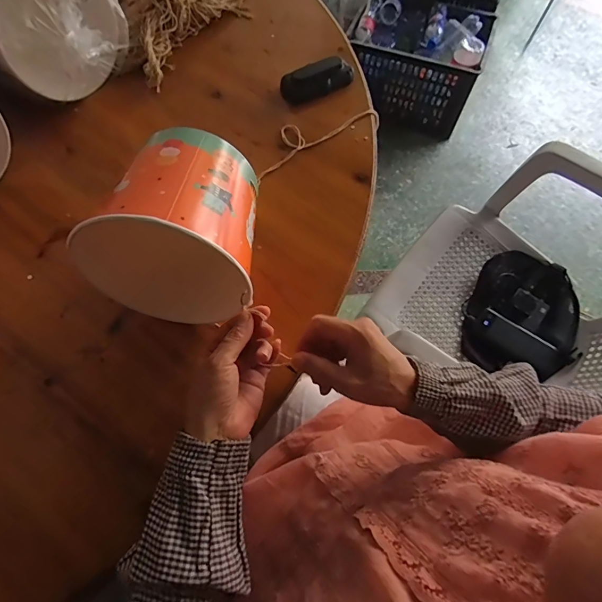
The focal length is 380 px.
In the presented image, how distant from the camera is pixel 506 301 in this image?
81.0 cm

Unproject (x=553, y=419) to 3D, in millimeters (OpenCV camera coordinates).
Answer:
(233, 110, 361)

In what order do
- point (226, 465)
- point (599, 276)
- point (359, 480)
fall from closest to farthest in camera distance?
1. point (226, 465)
2. point (359, 480)
3. point (599, 276)

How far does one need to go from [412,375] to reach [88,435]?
31.5 centimetres

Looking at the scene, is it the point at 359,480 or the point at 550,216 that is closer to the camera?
the point at 359,480

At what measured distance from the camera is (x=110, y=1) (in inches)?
19.67

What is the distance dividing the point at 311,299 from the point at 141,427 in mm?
220

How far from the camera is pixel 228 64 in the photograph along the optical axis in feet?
1.929

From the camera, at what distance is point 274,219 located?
0.475m

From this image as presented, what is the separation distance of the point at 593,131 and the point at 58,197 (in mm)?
1936

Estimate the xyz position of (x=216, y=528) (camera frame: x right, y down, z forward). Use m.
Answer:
(-0.065, 0.172, 0.285)

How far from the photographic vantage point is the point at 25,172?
1.619ft

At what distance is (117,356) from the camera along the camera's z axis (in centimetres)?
39.4

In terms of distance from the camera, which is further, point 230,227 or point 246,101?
point 246,101

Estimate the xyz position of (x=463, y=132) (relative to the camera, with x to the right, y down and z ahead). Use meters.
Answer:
(0.647, -0.673, 1.537)

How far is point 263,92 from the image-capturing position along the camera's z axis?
1.854 ft

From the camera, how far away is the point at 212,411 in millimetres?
309

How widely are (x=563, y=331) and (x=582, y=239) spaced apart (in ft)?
2.616

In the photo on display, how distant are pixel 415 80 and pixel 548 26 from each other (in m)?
0.937

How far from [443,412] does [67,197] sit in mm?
512

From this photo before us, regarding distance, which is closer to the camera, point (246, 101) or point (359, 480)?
point (359, 480)

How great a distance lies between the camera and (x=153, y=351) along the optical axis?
0.399 metres

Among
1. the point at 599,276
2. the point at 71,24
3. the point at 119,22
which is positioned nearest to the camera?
the point at 71,24
